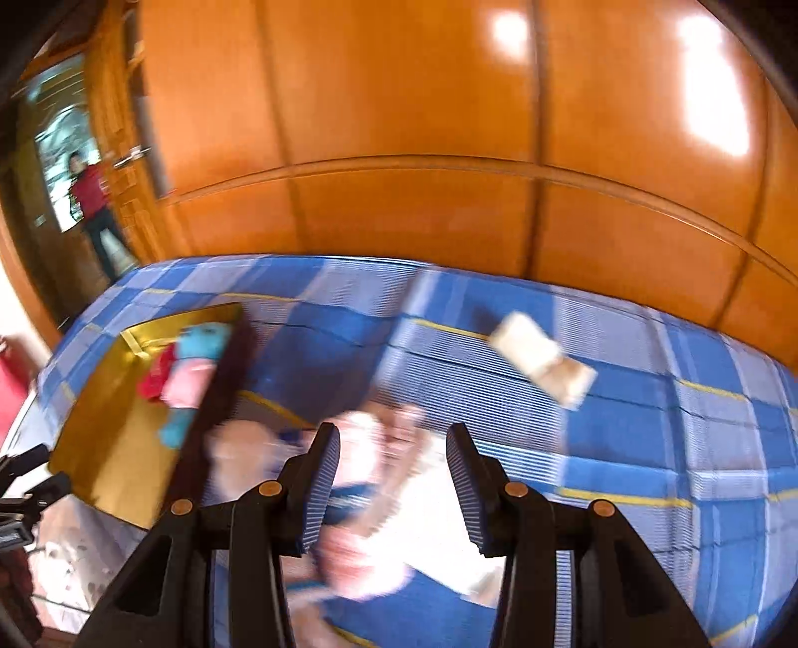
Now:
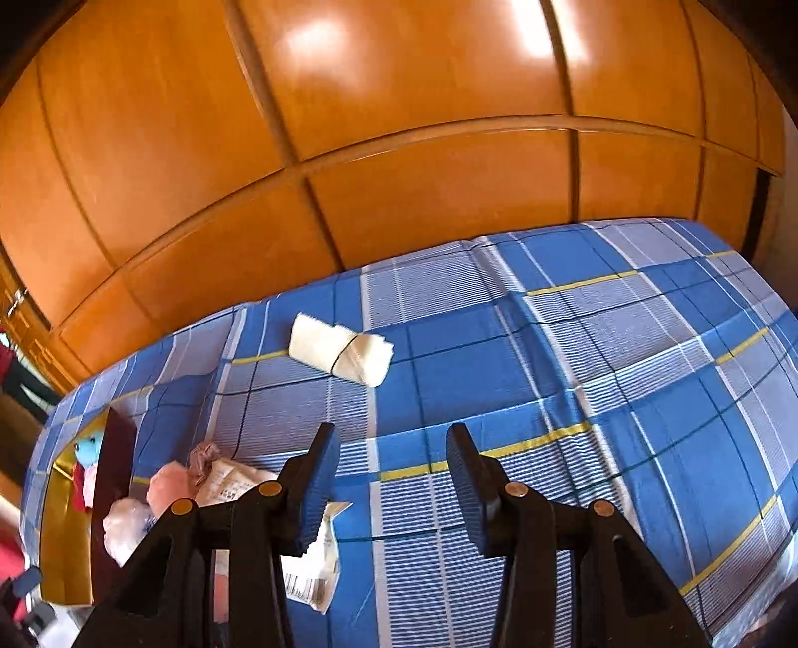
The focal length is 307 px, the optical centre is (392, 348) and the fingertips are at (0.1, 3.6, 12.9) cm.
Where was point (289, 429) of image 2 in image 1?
[479, 416]
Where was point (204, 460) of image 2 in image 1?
[410, 423]
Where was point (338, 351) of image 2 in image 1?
[544, 362]
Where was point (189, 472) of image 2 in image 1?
[391, 432]
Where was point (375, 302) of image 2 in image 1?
[570, 329]
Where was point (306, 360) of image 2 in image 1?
[505, 355]
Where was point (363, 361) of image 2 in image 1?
[570, 383]
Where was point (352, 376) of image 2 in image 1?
[552, 391]
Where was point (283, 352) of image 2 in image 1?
[480, 336]
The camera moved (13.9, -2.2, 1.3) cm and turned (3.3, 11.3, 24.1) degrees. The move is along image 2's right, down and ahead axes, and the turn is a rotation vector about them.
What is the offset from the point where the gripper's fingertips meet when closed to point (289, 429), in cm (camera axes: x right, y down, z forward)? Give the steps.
Same point in image 1: (479, 416)
Lens distortion: too large to triangulate
Depth ≈ 25.6 cm
Right of the camera ≈ -9.2 cm
Down from the camera ≈ 7.2 cm
From the fingertips = (right, down, depth) − fingertips = (-9.2, 7.2, 25.6) − (0.1, 3.6, 12.9) = (-9.3, 3.6, 12.7) cm
Between the fingers? no
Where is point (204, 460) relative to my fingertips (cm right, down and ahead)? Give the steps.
Same point in image 1: (410, 423)
Lens distortion: too large to triangulate
Depth ≈ 19.2 cm
Right of the camera ≈ -14.4 cm
Down from the camera ≈ 8.6 cm
From the fingertips = (right, down, depth) − fingertips = (-14.4, 8.6, 19.2) − (0.1, 3.6, 12.9) = (-14.5, 5.0, 6.3) cm
Between the fingers? no
